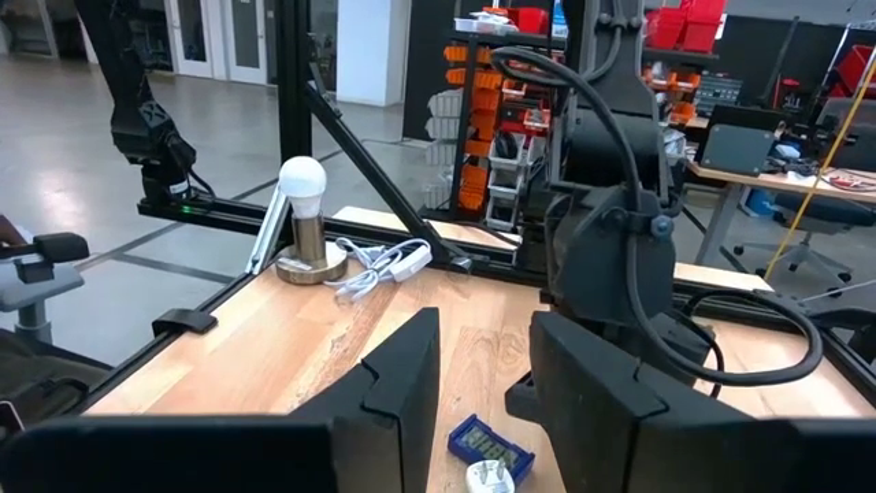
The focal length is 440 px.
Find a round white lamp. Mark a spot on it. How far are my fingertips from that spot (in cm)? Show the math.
Where the fingertips would meet: at (483, 324), depth ≈ 10.9 cm
Round white lamp: at (311, 262), depth ≈ 58.5 cm
Ahead = object depth - fingertip depth = 58.5 - 10.9 = 47.6 cm
Right of the fingertips ≈ -18.1 cm
Down from the fingertips ≈ -0.1 cm
Total distance = √(ahead² + right² + down²) = √(47.6² + (-18.1)² + (-0.1)²) = 50.9 cm
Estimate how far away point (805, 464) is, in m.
0.034
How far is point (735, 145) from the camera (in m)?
1.922
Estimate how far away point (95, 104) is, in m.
4.934
